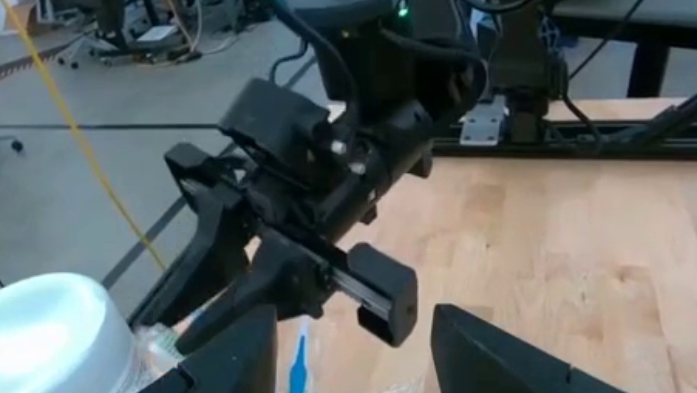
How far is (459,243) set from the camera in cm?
57.5

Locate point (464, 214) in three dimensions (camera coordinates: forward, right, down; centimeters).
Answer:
(61.7, 13.8, 2.2)

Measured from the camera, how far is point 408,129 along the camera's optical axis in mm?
304

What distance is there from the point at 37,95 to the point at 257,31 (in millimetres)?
1973

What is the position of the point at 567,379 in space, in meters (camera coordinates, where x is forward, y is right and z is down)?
(0.072, 0.031, 0.026)

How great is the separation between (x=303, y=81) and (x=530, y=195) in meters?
2.97

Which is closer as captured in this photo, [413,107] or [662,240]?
[413,107]

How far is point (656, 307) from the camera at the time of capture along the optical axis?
0.47 meters

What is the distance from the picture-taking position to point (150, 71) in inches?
164.06

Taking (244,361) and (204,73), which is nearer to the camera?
(244,361)

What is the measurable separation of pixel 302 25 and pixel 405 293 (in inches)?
5.62

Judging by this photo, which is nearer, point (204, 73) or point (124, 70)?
point (204, 73)

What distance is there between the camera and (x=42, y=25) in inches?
188.50

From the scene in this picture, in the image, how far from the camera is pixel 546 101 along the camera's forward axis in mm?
681

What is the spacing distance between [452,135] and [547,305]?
0.33 m

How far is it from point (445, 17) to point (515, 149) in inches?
15.74

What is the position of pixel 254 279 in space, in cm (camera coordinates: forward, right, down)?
(24.7, -4.8, 4.2)

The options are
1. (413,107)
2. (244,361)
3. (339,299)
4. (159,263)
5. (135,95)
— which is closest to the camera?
(244,361)

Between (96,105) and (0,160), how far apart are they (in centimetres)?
81.6

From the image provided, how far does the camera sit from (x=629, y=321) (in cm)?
45.8

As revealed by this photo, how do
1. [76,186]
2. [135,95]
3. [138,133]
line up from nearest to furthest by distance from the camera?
1. [76,186]
2. [138,133]
3. [135,95]

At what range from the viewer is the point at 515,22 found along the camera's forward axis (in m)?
0.60

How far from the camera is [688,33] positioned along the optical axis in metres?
0.87
